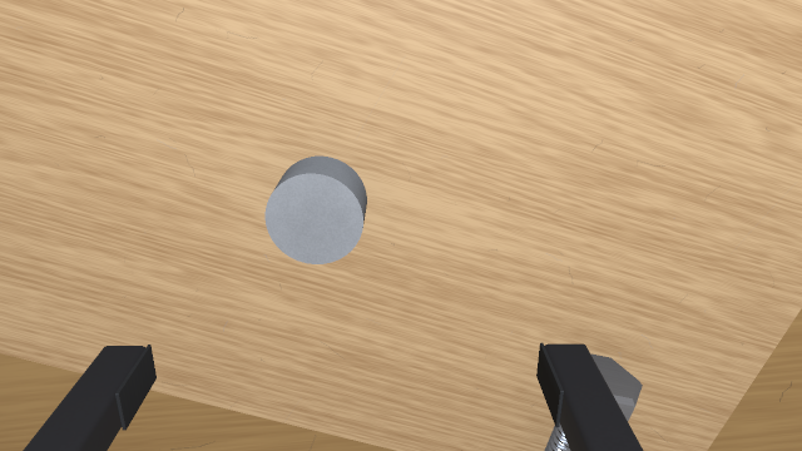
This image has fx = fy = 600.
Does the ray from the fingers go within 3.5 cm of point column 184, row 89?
No.

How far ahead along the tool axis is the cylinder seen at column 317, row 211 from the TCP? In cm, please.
About 7.9 cm.

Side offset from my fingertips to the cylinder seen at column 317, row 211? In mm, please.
Left 15 mm.

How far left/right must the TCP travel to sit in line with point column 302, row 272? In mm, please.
Left 26 mm.

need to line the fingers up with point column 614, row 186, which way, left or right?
Right.

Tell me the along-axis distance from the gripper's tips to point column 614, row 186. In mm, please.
About 98 mm.

